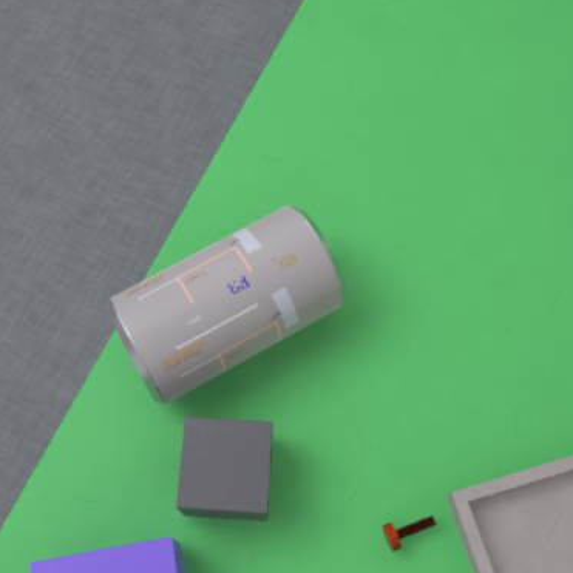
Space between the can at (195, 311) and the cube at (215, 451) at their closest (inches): 0.6
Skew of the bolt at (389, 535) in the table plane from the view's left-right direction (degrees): 21
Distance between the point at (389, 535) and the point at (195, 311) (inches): 6.2
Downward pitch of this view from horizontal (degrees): 71
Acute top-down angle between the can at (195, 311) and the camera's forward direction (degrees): 58
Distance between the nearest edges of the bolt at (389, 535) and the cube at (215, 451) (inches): 2.4
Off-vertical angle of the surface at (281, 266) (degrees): 78
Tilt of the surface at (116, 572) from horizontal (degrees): 0
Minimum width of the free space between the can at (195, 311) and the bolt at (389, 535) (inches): 4.5
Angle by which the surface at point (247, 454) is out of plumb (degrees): 90
